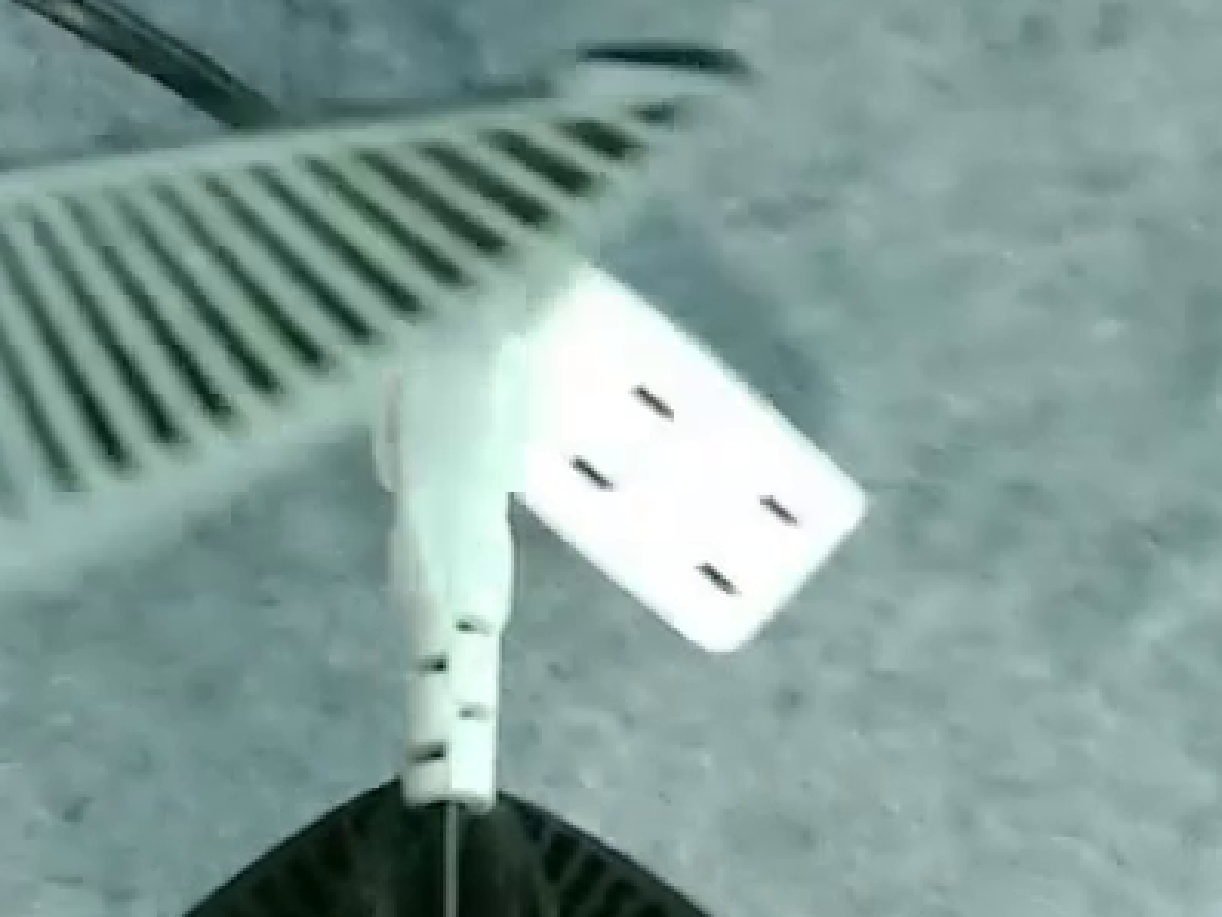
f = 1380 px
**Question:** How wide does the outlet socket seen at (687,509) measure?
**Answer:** 1.1 inches.

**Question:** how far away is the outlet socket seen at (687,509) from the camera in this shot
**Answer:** 6.8 inches.

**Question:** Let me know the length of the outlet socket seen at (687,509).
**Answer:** 1.8 inches.

